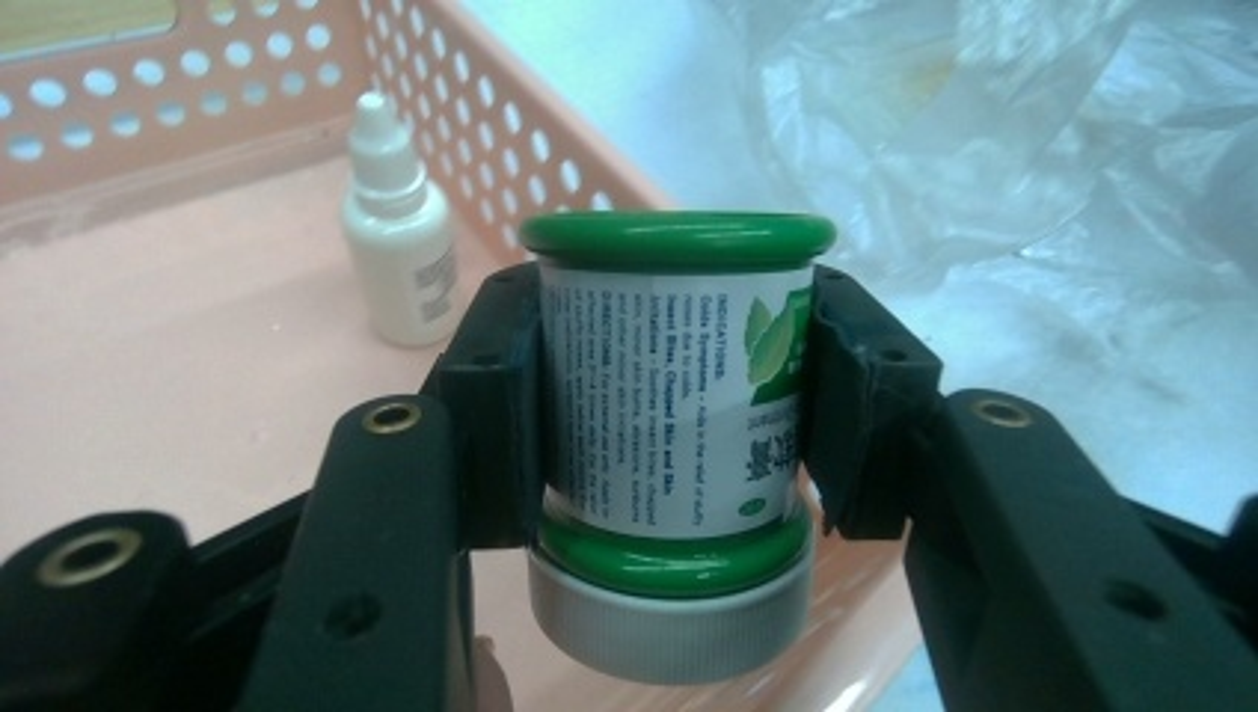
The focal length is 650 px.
**Question:** What gripper opening do I need for the small white bottle?
**Answer:** 1.2 inches

**Question:** Find the depth of the small white bottle.
**Answer:** 7.0 inches

